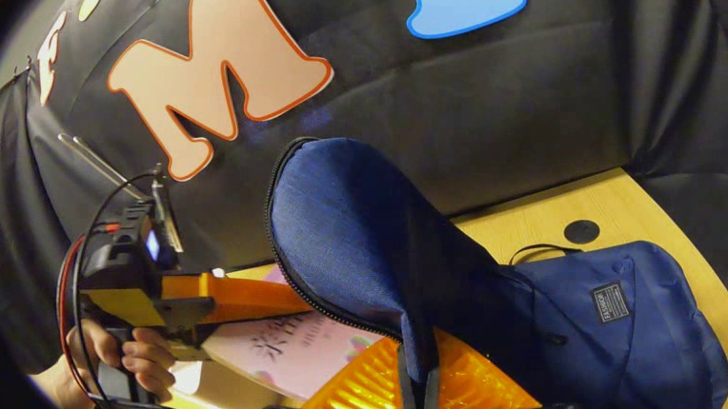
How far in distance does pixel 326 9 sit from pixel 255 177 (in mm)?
322

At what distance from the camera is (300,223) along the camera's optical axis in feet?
0.407

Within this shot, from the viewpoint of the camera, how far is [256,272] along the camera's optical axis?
676 millimetres

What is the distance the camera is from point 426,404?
0.078 meters

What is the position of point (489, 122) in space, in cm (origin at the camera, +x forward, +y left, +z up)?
(38.4, -17.1, 13.2)

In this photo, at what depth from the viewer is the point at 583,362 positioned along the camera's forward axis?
187mm

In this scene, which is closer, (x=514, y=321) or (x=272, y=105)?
(x=514, y=321)

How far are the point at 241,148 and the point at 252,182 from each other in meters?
0.072

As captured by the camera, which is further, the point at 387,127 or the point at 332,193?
the point at 387,127

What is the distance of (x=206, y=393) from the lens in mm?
271

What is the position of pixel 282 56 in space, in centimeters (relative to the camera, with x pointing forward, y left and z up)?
(37.6, 12.5, 23.4)

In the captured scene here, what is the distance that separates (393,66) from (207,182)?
389 millimetres

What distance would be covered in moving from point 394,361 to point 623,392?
0.774 ft

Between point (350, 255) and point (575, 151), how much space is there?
1.450 ft

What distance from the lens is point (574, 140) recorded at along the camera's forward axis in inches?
14.70

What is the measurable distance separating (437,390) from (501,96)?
15.57 inches

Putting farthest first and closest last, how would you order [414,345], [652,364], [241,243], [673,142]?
[241,243]
[673,142]
[652,364]
[414,345]

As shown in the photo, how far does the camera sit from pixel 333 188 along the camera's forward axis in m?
0.127

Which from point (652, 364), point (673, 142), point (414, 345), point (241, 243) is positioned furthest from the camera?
point (241, 243)

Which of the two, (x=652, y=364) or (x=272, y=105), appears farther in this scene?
(x=272, y=105)

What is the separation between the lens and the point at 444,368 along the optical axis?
98 mm

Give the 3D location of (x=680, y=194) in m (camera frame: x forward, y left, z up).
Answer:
(0.330, -0.572, 0.022)

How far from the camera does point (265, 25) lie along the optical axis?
1.145 ft
